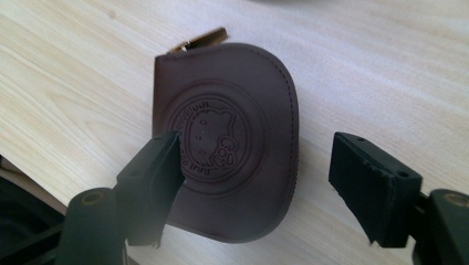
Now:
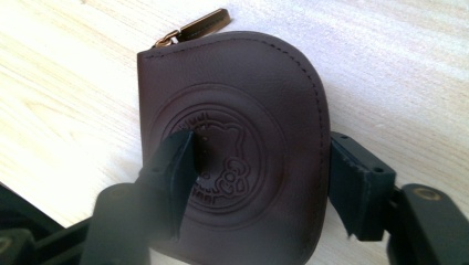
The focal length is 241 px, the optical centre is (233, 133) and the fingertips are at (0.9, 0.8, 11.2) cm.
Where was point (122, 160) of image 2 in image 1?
[129, 145]
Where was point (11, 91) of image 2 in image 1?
[39, 85]
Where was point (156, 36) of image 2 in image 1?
[168, 46]
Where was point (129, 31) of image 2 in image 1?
[147, 41]
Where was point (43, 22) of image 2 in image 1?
[76, 31]
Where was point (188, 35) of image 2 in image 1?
[195, 46]
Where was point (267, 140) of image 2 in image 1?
[252, 123]
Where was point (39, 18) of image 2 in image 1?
[73, 27]
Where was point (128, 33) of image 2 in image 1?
[146, 43]
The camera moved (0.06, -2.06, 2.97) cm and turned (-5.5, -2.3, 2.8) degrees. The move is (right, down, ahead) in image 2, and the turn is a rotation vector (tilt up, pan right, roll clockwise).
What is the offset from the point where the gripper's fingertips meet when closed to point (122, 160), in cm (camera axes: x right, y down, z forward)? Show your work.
Match in image 1: (129, 145)
Lens distortion: small
With the camera's turn undone = (129, 145) rotated by (5.5, 2.3, -2.8) degrees = (141, 127)
Disparity in y = 127 - 160 = -33 px
Pixels from centre = 127 - 133 = -6 px
Depth = (focal length * move down - pixels from centre * move ahead) / disparity = (241 * (-2.06) - (-6) * 2.97) / (-33) = (-496.46 - (-17.82)) / (-33) = -478.64 / (-33) = 14.5 cm
Right of the camera = (x - centre x) * depth / focal length = (122 - 233) * 14.5 / 241 = -6.7 cm
Down from the camera = (y - centre y) * depth / focal length = (160 - 133) * 14.5 / 241 = 1.6 cm
From the fingertips = (right, down, depth) - fingertips = (-6.7, 1.6, 14.5) - (0.9, 0.8, 11.2) = (-7.6, 0.8, 3.3) cm
Would closing now pinch that exact spot? no
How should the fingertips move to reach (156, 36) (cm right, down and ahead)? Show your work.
Match in image 1: (168, 46)
Lens distortion: small
With the camera's turn undone = (168, 46) rotated by (5.5, 2.3, -2.8) degrees = (171, 23)
Disparity in x = 171 - 156 = 15 px
Pixels from centre = 171 - 233 = -62 px
Depth = (focal length * move right - pixels from centre * move ahead) / disparity = (241 * 0.06 - (-62) * 2.97) / 15 = (14.46 - (-184.14)) / 15 = 198.6 / 15 = 13.2 cm
Right of the camera = (x - centre x) * depth / focal length = (156 - 233) * 13.2 / 241 = -4.2 cm
Down from the camera = (y - centre y) * depth / focal length = (36 - 133) * 13.2 / 241 = -5.3 cm
From the fingertips = (right, down, depth) - fingertips = (-4.2, -5.3, 13.2) - (0.9, 0.8, 11.2) = (-5.1, -6.1, 2.0) cm
Would closing now pinch that exact spot? no
